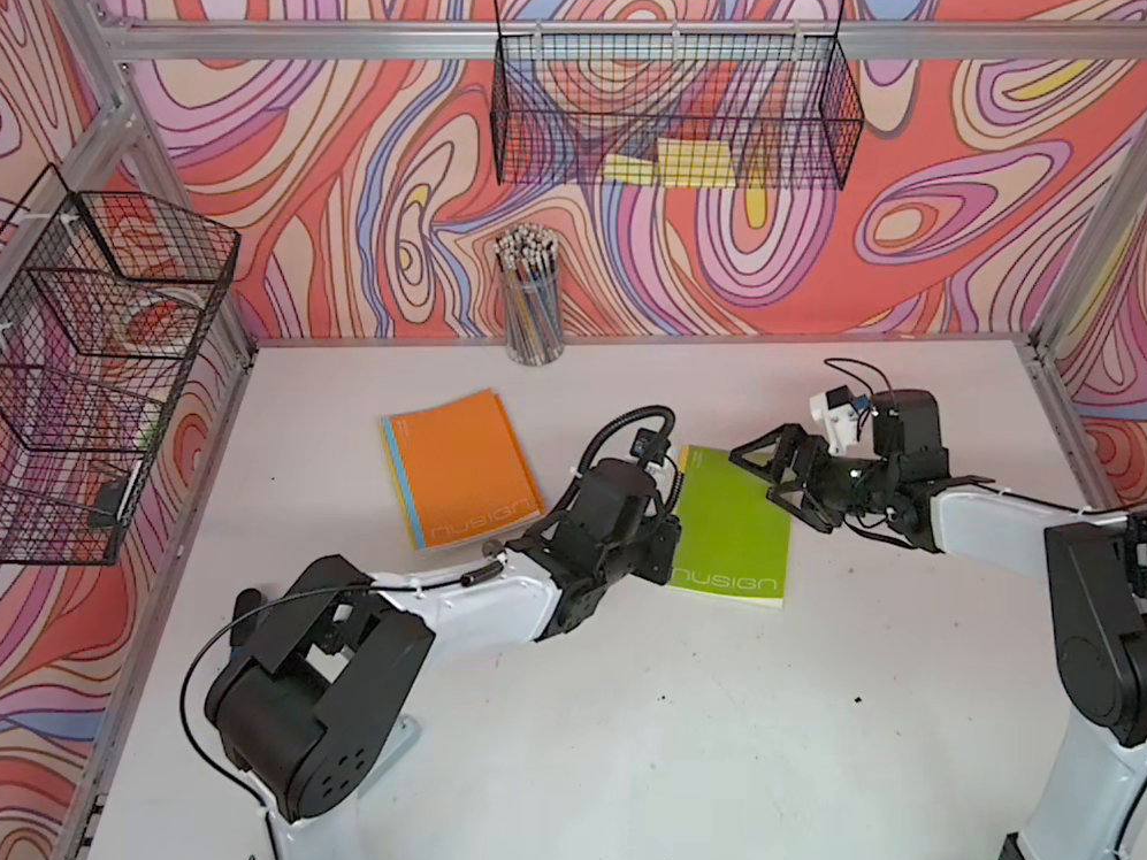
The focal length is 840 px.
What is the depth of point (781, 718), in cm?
88.4
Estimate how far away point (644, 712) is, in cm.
89.1
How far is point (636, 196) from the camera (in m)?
1.094
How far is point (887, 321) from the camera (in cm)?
124.1
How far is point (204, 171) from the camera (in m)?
1.034
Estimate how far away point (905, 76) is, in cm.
97.1
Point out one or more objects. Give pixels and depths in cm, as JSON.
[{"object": "remaining cream lined notebook", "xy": [460, 468], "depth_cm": 105.5}, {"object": "metal pen cup", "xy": [533, 278], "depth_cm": 108.9}, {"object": "yellow sticky notes", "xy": [698, 166], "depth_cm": 84.1}]
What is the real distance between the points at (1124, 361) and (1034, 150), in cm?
30.0
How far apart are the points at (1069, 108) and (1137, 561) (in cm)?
66.0
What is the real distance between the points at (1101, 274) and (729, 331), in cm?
50.4
